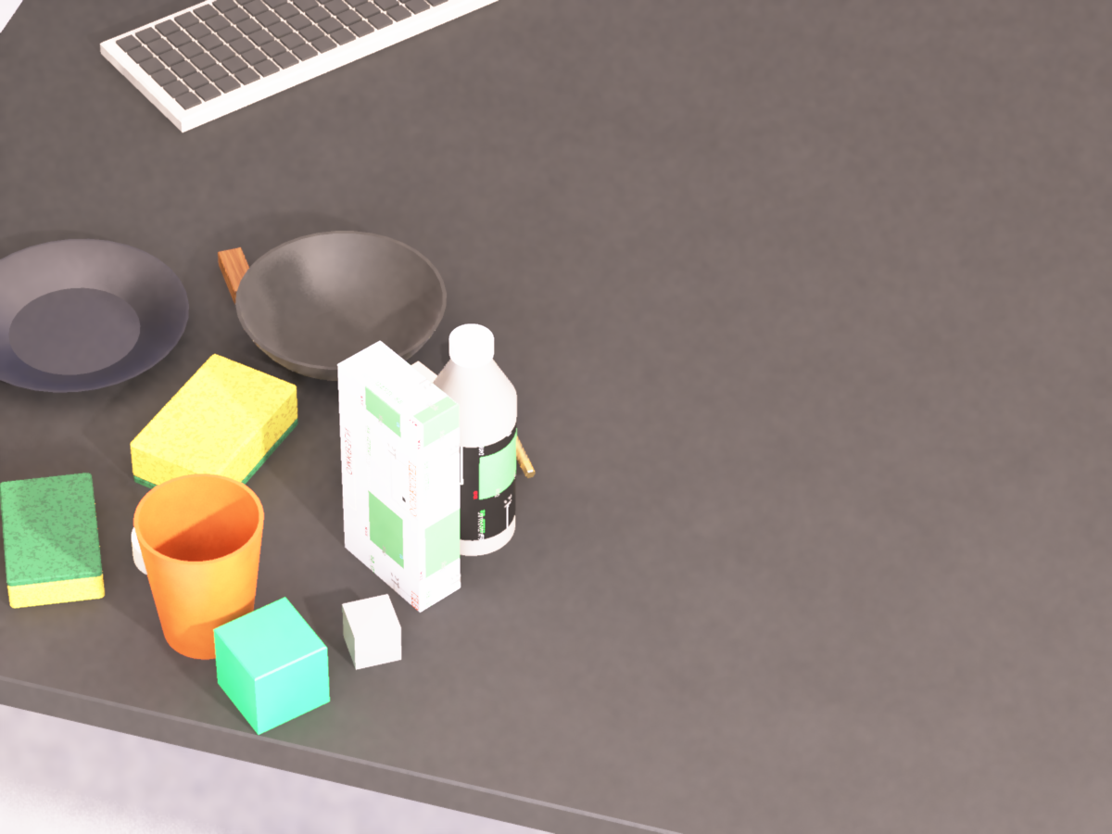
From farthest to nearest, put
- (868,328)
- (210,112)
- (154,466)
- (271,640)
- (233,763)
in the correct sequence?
(233,763) → (210,112) → (868,328) → (154,466) → (271,640)

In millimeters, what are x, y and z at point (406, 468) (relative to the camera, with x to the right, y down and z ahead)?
(-101, 35, 2237)

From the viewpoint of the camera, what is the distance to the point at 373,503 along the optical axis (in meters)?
2.299

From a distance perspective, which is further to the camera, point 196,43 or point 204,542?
point 196,43

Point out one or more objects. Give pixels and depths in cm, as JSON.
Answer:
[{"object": "block", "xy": [271, 665], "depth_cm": 220.8}, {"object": "cup", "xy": [200, 556], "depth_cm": 230.5}]

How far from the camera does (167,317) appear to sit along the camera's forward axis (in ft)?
8.276

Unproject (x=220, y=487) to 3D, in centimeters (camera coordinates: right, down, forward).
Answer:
(-23.0, 4.9, 226.9)

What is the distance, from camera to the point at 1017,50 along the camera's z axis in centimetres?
281.0

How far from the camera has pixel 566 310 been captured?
2.557 m

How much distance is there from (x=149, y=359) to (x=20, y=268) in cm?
15.1

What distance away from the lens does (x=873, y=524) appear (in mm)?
2392

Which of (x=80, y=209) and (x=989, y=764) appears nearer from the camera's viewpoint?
(x=989, y=764)

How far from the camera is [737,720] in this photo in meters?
2.253

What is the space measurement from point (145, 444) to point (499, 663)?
31.3cm

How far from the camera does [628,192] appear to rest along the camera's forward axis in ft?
8.738

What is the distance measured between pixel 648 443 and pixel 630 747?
29.8 centimetres

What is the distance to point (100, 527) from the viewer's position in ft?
7.800

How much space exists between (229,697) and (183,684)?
3.5 centimetres
